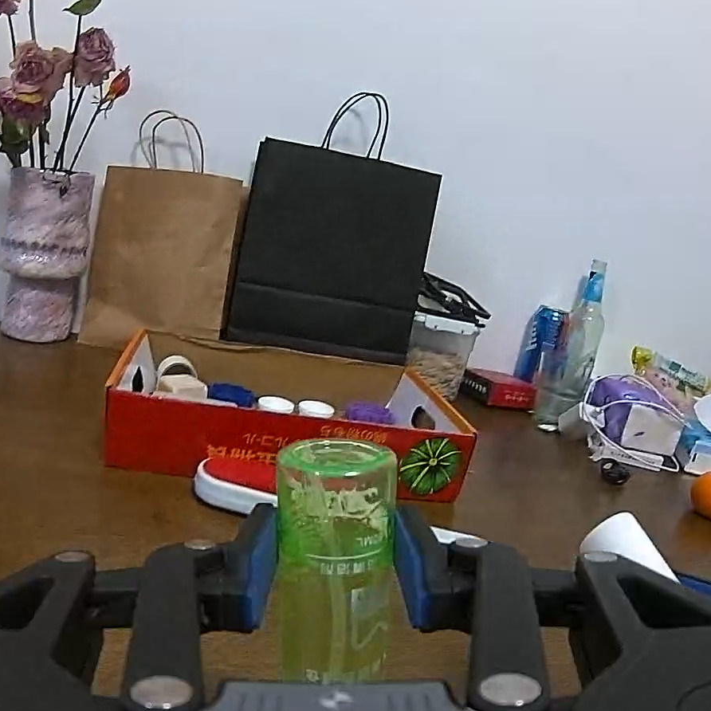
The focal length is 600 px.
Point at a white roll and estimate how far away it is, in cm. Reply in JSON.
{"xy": [622, 536], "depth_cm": 22.0}
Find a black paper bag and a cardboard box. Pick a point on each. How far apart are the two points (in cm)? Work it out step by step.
Black paper bag: at (334, 241), depth ≈ 79.8 cm
Cardboard box: at (157, 435), depth ≈ 47.7 cm
Gap across the image ≈ 27.3 cm
Depth gap = 79.8 − 47.7 = 32.1 cm
Distance = √(gap across the image² + depth gap²) = √(27.3² + 32.1²) = 42.1 cm
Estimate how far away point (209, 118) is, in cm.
82.2
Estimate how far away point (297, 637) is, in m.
0.137
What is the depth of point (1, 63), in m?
0.732
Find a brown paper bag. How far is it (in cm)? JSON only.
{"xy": [166, 226], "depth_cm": 80.1}
